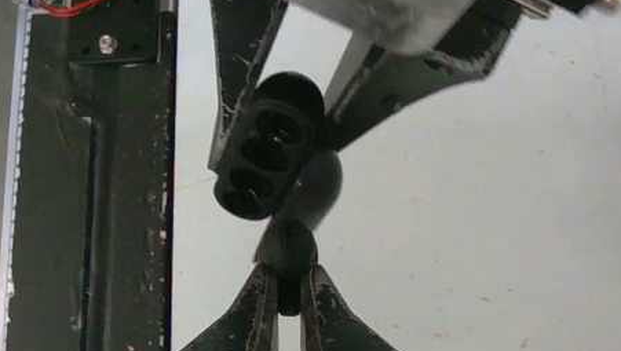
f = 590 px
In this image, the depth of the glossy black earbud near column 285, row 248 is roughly 13 centimetres.
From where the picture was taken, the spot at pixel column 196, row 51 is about 46 centimetres away.
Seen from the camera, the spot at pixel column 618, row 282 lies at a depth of 39 centimetres.
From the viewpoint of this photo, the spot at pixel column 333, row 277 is 41 centimetres away.
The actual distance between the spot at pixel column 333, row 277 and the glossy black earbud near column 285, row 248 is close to 28 centimetres.
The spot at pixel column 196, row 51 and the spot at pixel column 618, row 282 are 34 centimetres apart.
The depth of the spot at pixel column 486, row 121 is 43 centimetres.
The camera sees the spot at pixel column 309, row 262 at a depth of 14 centimetres.
